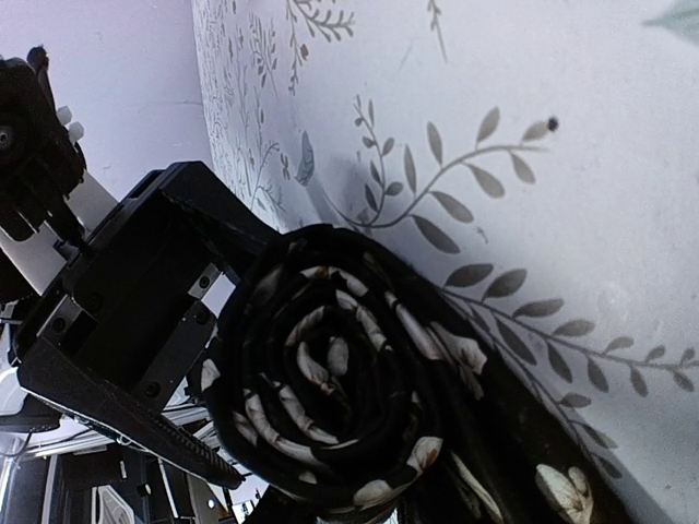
**Estimate the camera's range to the surface at x=156, y=392. Report lengths in cm.**
12.7 cm.

**What depth does the camera see the surface at x=413, y=206 at? Report lengths in cm.**
7.0 cm.

**Which one is more in the foreground, the surface at x=544, y=389 or the surface at x=248, y=221?**
The surface at x=544, y=389.

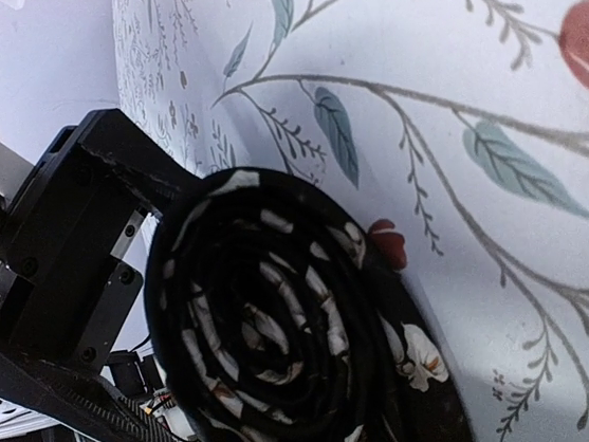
**Estimate the camera's range to the surface at x=100, y=407. Report lengths in cm.**
8.6 cm.

**What depth does the camera see the surface at x=332, y=309 at? Report lengths in cm.**
7.8 cm.

**Which one is more in the foreground, the surface at x=306, y=69 or the surface at x=70, y=114?**
The surface at x=306, y=69.

